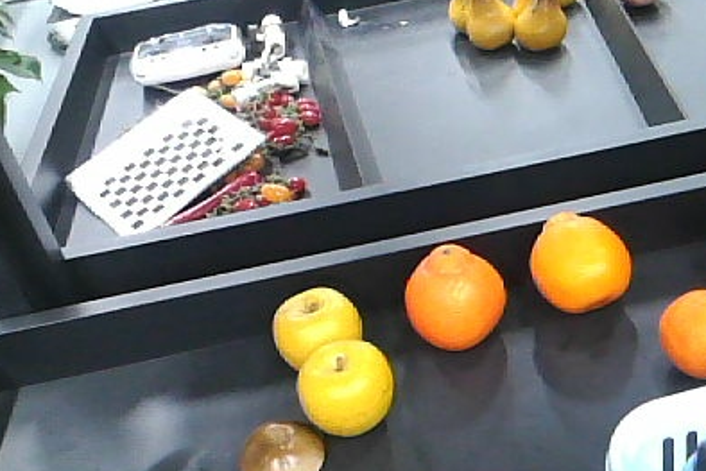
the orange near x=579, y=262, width 92 millimeters.
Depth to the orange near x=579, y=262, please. 788 millimeters.
